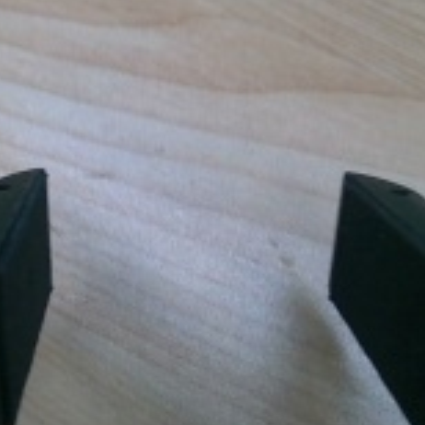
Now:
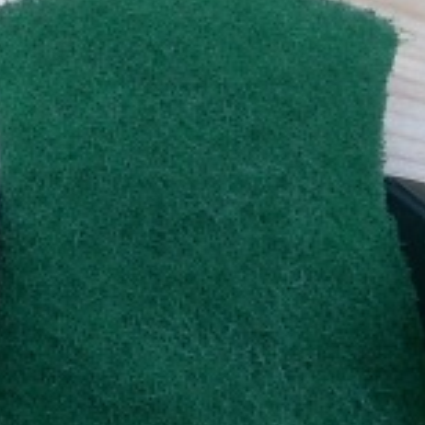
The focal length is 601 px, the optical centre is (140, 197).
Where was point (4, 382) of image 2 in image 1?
moved
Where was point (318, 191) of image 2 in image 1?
out of view
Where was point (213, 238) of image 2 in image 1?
out of view
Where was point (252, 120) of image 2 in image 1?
out of view
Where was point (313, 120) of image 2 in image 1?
out of view
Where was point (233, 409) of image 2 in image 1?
out of view
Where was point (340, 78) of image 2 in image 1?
out of view
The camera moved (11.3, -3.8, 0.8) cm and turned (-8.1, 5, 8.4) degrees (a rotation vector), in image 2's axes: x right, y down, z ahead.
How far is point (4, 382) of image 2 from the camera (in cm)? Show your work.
Match in image 1: it moved, so can't triangulate
Estimated depth ~ 8.0 cm
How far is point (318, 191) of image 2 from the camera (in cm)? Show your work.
Match in image 1: out of view, so can't triangulate
Estimated depth ~ 8.8 cm
